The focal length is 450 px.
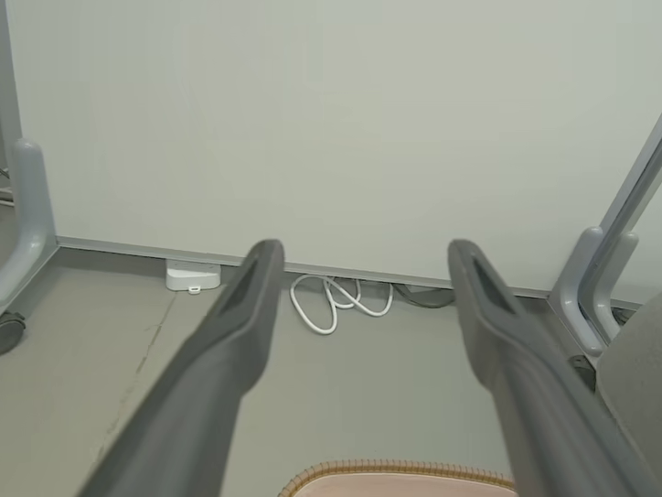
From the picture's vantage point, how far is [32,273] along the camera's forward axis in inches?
28.13

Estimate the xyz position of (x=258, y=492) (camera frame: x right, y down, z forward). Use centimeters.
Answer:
(-8.5, 29.2, 55.8)

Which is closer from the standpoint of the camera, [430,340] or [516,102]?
[516,102]

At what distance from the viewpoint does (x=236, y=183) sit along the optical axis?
28.20 inches

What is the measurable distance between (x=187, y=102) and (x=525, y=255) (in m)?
0.63

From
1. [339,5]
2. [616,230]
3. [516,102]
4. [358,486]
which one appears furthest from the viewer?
[616,230]

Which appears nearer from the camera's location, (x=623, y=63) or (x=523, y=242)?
(x=623, y=63)

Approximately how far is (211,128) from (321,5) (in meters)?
0.23

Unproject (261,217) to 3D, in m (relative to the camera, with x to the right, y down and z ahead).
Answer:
(-0.113, -0.052, 0.753)

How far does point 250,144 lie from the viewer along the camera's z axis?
67.7 cm

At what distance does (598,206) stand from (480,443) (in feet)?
1.50

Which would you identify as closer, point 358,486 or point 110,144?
point 358,486

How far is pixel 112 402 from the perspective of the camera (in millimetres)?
629

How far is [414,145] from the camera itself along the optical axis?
680 mm

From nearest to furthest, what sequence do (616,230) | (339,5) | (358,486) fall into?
(358,486), (339,5), (616,230)

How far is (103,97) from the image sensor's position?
63.6 centimetres

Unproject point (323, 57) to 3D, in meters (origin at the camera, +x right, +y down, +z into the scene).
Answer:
(-0.010, -0.263, 0.604)

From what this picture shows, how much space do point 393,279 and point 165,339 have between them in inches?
15.52

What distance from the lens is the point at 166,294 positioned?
31.84 inches

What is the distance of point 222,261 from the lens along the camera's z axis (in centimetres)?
80.1

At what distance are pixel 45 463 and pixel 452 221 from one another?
0.65 meters

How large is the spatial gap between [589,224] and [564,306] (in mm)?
174

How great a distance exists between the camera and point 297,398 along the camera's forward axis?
676 millimetres
